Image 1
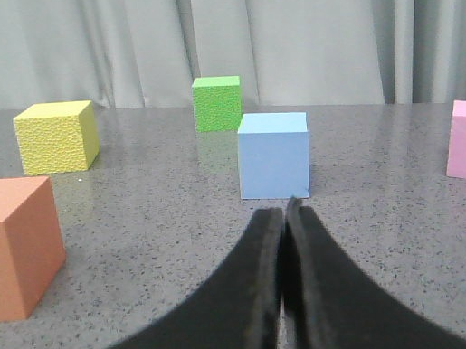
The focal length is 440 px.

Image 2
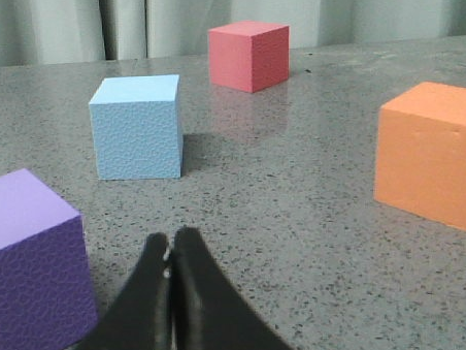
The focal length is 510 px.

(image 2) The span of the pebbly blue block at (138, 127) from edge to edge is 2.4 inches.
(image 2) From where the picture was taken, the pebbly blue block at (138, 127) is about 13.9 inches away.
